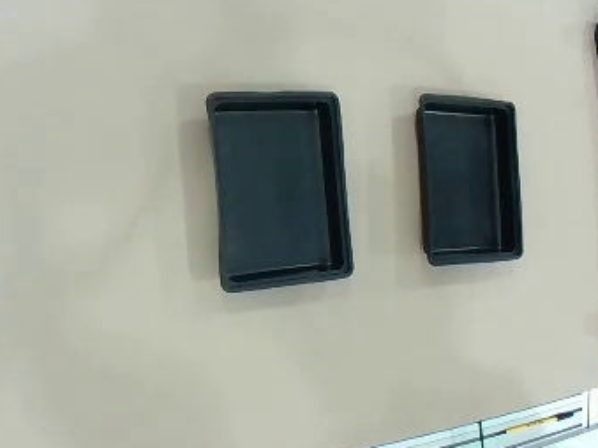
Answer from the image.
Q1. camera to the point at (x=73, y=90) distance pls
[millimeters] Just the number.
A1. 568

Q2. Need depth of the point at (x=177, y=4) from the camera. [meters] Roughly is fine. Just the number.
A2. 0.61

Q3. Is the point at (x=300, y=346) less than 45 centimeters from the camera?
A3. No

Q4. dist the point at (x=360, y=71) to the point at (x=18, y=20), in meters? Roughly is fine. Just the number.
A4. 0.36

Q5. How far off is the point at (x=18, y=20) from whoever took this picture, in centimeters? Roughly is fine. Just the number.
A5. 55

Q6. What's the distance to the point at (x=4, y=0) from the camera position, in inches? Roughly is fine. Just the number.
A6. 21

